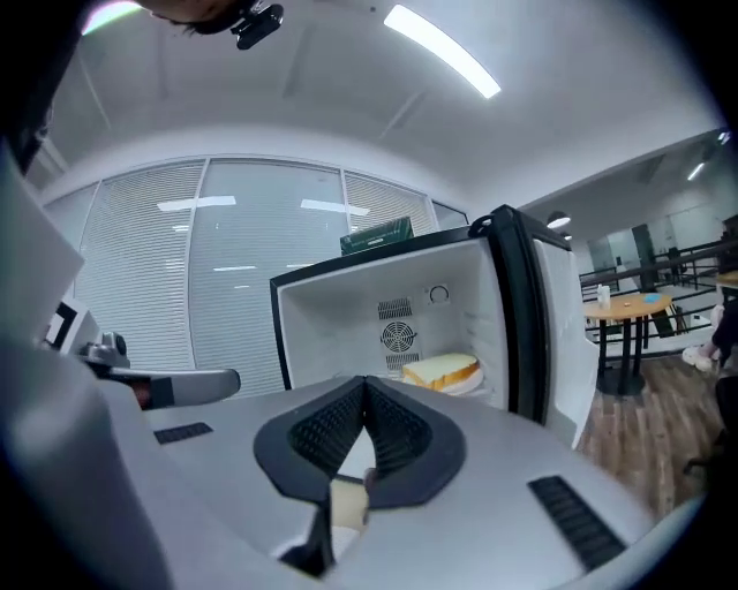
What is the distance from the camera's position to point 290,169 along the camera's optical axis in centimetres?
117.7

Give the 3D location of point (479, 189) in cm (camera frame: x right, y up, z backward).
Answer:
(165.8, 156.5, -211.1)

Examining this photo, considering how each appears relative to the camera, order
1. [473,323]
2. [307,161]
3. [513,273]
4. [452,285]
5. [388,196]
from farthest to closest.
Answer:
[388,196], [307,161], [452,285], [473,323], [513,273]

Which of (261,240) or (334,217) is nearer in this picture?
(261,240)

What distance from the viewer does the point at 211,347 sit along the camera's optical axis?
792mm

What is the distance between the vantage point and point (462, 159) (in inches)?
84.25

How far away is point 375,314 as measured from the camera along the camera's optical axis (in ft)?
1.570

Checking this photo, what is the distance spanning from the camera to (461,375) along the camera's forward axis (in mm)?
277

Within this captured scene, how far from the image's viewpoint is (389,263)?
10.34 inches

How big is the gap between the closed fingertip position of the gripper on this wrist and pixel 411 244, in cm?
20.1

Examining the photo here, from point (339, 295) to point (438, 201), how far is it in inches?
85.41

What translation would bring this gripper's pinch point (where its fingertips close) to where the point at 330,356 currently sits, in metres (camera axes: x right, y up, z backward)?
(-0.093, -0.114, -0.339)

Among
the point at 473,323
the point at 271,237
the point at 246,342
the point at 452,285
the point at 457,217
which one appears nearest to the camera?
the point at 473,323

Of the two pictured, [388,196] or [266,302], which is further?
[388,196]

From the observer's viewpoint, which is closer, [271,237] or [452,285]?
[452,285]

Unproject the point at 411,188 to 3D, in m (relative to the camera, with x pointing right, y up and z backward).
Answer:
(0.486, 1.193, -1.756)

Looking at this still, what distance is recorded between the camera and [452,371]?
279 mm

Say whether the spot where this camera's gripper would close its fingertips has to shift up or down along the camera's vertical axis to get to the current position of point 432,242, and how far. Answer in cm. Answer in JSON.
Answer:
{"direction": "up", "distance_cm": 12.8}

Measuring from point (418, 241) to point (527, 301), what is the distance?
166 mm

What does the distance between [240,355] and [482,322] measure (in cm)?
116.6

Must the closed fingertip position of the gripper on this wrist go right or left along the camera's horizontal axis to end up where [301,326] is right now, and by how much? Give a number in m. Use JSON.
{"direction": "left", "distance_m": 0.139}

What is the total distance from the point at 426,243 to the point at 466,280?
0.431 ft

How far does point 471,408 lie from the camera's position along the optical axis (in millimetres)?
64

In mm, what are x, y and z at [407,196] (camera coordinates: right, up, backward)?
(439, 1081, -1751)

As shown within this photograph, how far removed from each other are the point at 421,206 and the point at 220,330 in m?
2.149

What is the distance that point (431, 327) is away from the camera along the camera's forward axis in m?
0.427

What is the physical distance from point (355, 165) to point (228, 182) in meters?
1.127
